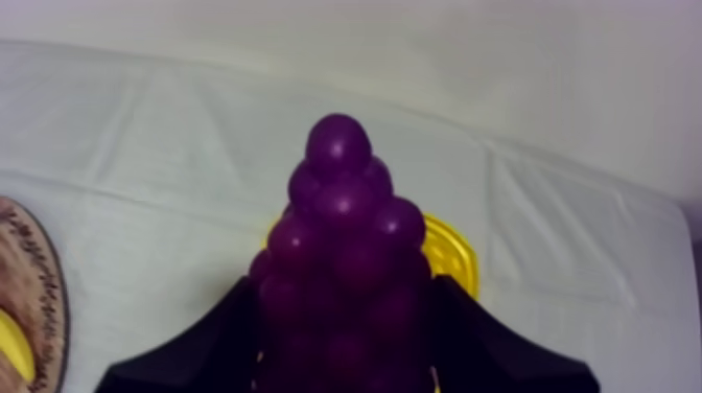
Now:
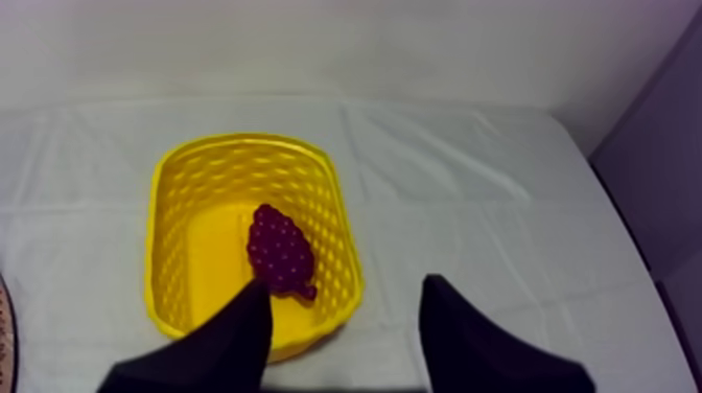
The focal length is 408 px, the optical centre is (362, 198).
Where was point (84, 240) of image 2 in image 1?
[162, 250]
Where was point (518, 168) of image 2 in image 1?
[635, 268]
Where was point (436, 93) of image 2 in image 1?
[584, 158]
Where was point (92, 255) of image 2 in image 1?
[170, 272]
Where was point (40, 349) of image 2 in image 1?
[96, 363]
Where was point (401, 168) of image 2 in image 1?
[530, 246]
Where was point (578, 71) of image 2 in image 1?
out of view
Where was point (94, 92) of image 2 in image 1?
[202, 55]
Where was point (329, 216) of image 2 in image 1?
hidden
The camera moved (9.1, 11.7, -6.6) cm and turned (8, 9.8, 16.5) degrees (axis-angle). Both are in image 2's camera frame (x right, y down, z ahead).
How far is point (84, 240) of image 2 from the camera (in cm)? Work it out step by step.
Same point in image 1: (162, 250)
Lens distortion: too large to triangulate
Depth by eye ≈ 39.0 cm
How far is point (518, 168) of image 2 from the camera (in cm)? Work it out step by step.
Same point in image 1: (635, 268)
Lens distortion: too large to triangulate
Depth by eye ≈ 61.9 cm
